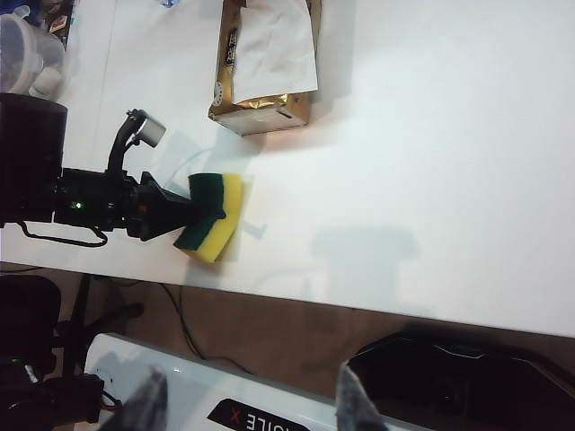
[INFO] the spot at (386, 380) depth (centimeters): 98.4
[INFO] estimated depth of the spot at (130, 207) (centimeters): 41.1
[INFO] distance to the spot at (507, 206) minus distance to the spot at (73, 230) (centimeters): -40.1
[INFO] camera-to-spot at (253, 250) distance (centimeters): 43.7
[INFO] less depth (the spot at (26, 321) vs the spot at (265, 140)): spot at (265, 140)
